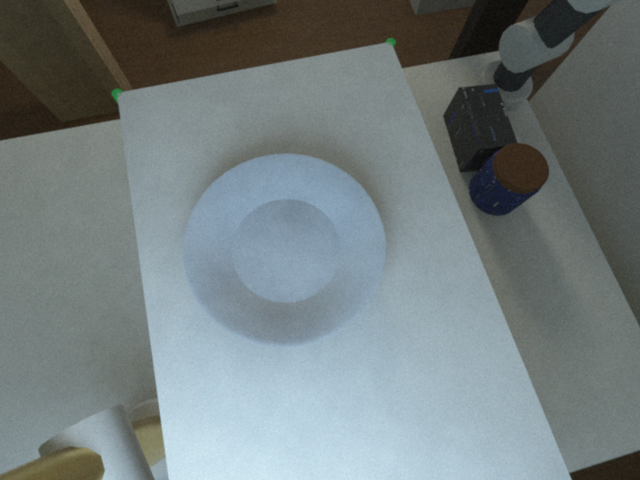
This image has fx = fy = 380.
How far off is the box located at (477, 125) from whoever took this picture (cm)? Approximately 61.7 centimetres.
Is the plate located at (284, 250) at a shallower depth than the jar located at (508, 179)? Yes.
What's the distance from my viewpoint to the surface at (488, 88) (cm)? Its depth is about 64.1 centimetres.
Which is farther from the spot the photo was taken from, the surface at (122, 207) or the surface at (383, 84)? Farther: the surface at (122, 207)
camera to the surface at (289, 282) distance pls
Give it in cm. Looks like 32.7 centimetres.
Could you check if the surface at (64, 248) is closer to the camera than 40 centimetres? No.
